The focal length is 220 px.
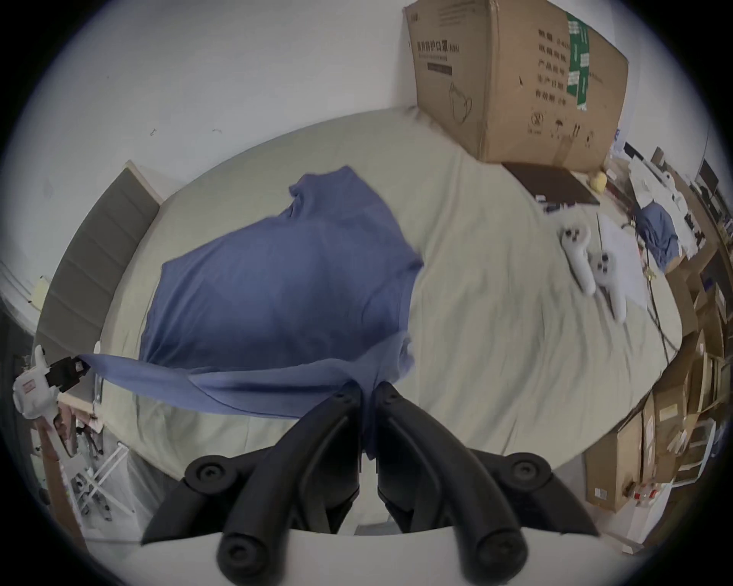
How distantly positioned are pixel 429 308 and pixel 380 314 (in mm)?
66

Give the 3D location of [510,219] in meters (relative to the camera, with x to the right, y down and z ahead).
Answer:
(0.263, -0.135, 0.327)

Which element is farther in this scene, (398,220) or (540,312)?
(398,220)

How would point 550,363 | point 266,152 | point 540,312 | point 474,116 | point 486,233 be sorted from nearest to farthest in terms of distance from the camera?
point 550,363 → point 540,312 → point 486,233 → point 474,116 → point 266,152

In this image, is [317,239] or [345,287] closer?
[345,287]

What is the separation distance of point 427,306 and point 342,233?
0.189 metres

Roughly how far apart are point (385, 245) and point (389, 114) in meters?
0.725

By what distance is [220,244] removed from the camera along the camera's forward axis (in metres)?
0.429

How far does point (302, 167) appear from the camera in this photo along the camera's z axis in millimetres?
526

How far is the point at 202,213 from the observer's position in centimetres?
55.0

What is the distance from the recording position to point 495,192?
1.203ft

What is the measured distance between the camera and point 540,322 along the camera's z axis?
24.0cm

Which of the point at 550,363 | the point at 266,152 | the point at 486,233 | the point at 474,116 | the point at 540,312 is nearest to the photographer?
the point at 550,363

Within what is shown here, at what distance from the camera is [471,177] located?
0.399m

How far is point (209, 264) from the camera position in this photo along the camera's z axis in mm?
397

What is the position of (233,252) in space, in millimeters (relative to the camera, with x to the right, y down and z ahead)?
(-276, -86, 397)

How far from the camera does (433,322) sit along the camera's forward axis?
27.0 cm

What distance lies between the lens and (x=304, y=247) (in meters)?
0.362

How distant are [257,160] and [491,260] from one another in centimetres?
83.5

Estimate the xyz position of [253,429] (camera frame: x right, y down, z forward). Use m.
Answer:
(-0.159, 0.191, 0.242)

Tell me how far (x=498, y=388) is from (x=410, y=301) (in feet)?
0.530

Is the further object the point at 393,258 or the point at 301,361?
the point at 393,258

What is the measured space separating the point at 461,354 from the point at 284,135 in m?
1.031
